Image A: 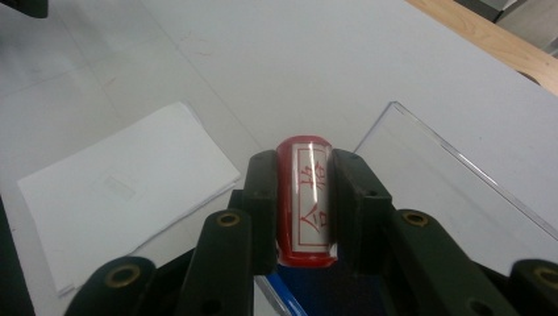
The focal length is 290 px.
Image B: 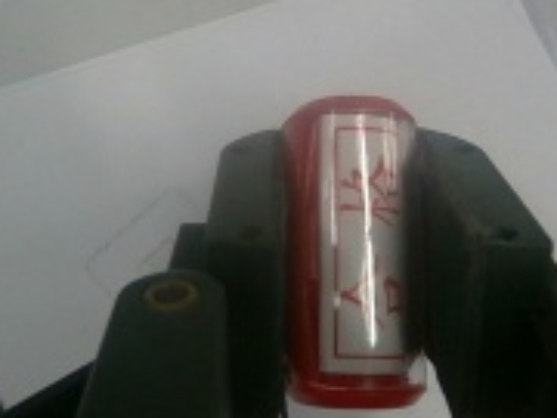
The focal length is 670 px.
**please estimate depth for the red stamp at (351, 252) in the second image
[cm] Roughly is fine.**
I'd estimate 9 centimeters.

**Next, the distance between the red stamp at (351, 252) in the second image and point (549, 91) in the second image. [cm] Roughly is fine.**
Looks like 7 centimeters.

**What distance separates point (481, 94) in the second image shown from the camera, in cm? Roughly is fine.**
The camera is 14 centimeters from point (481, 94) in the second image shown.

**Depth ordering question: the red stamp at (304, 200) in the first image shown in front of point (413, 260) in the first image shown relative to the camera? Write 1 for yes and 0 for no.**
0

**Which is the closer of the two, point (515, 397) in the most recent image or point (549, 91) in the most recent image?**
It looks like point (515, 397) in the most recent image is nearer.

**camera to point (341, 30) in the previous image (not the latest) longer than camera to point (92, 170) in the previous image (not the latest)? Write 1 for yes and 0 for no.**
1

